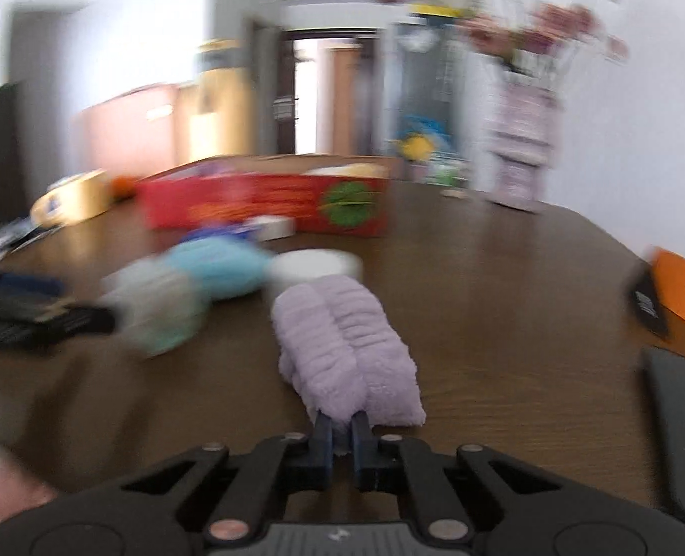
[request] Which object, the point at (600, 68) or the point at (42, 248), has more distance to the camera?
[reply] the point at (600, 68)
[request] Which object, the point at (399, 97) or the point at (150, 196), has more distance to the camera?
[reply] the point at (399, 97)
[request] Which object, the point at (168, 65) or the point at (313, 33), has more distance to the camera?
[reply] the point at (313, 33)
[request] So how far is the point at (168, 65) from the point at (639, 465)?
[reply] approximately 343.0 centimeters
